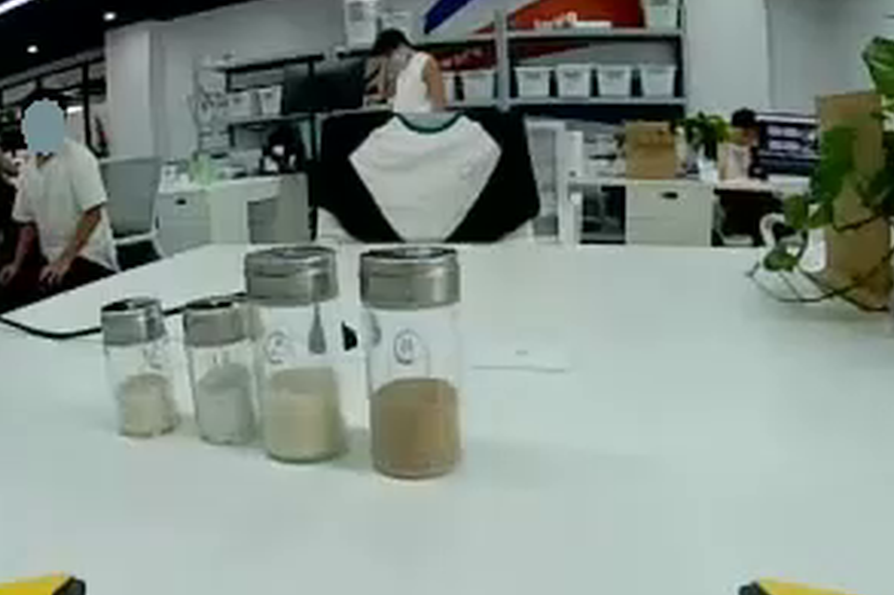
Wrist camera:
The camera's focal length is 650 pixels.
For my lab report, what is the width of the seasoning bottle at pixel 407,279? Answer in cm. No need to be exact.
The seasoning bottle at pixel 407,279: about 5 cm.

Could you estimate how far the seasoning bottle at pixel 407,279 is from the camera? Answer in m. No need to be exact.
The depth is 0.32 m.

